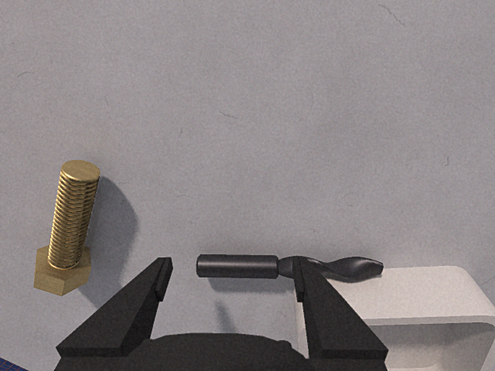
Input: Compute the distance between the fingertips and the bolt at (69, 231). Give it in centimeters. Number only.
Output: 7.9
Input: Give me the side offset to the tray at (420, 305), measured from the fingertips. Give it in centimeters. Number only. Use signs: + is left.
Output: -9.2
Input: How far do I need to slide sideways to line up with the drill bit at (281, 267), in centimeters? Number only. Count left as positive.
Output: -2.5
Input: Does reaching pixel (124, 3) mean moving the hand left or right?
Output: left
Input: How far away from the fingertips is pixel (402, 7), in centimeters? Number only.
Output: 11.9
Input: Please tell me if, in the camera image, the end effector must shift up or down to be aimed at the tray at (420, 305).
Output: down
Input: Figure out the distance from the fingertips to pixel (97, 253). Give it in centimeters. Number only.
Output: 9.1
Input: How far does the hand need to go straight ahead to be even with the drill bit at (281, 267), in centimeters? Number only.
Output: 1.9
